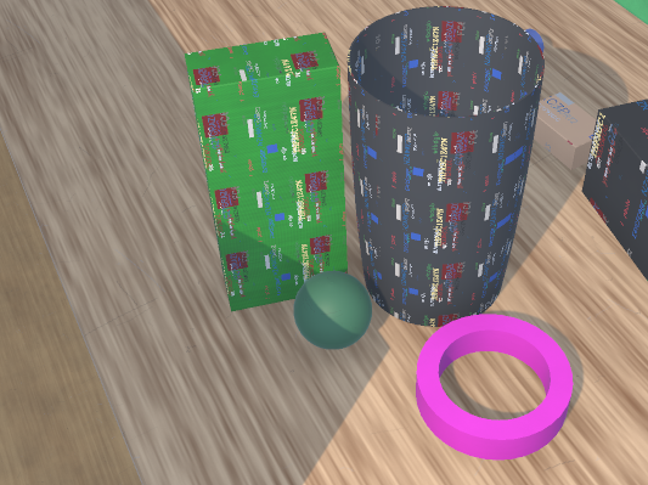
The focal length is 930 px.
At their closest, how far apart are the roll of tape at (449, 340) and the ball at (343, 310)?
4.3 centimeters.

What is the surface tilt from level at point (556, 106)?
0°.

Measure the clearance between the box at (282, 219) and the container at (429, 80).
0.6 centimeters.

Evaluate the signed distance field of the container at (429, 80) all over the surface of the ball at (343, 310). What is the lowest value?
1.3 centimeters.

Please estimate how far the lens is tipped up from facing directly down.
45°.

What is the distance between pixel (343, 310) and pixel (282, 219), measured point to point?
7.7 centimeters.

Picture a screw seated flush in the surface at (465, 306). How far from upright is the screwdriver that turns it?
85°.

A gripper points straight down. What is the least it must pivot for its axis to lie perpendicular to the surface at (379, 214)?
88°.

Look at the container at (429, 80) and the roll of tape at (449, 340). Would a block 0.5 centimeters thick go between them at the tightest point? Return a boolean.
True

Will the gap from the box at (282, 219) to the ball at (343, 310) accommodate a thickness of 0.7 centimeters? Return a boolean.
True

